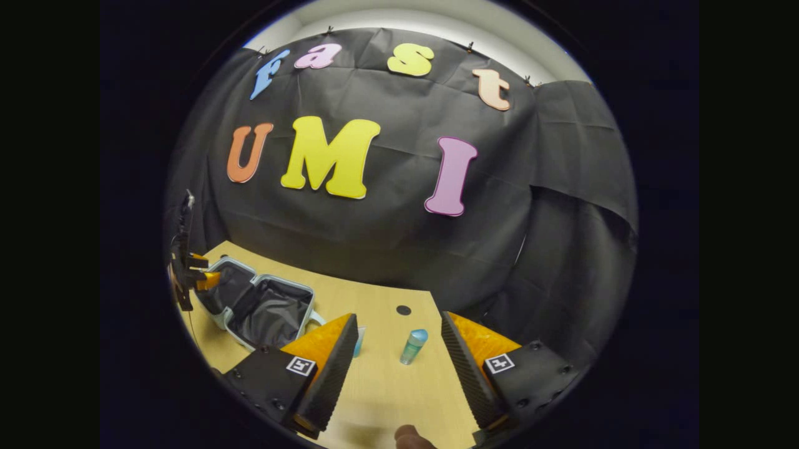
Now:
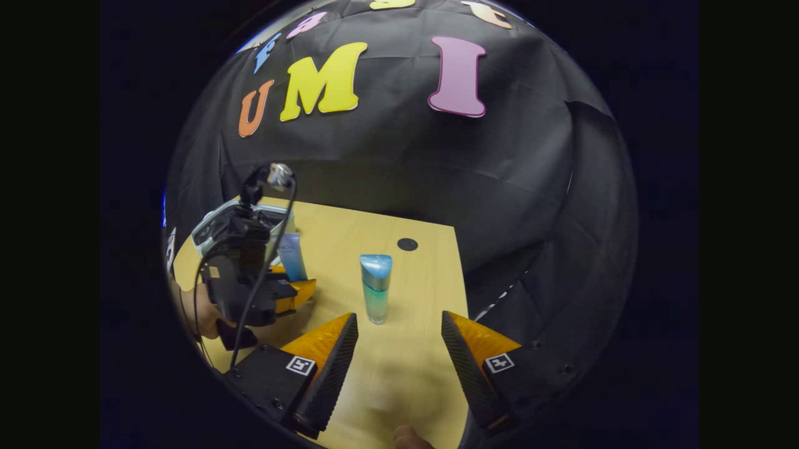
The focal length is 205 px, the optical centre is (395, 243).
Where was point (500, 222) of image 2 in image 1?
[465, 286]
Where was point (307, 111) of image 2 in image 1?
[313, 186]
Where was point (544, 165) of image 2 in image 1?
[501, 242]
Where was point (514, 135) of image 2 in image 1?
[482, 222]
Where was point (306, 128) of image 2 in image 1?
[310, 202]
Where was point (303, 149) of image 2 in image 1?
[306, 223]
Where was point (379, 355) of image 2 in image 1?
[416, 391]
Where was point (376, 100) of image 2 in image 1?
[382, 195]
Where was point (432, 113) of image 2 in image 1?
[425, 214]
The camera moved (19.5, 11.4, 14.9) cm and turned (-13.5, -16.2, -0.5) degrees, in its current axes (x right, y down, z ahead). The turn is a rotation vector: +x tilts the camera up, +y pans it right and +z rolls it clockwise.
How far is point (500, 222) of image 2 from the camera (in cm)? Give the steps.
In image 1: (465, 286)
Lens distortion: too large to triangulate
Depth ≈ 66.4 cm
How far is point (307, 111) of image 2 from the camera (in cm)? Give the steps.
In image 1: (313, 186)
Lens distortion: too large to triangulate
Depth ≈ 50.2 cm
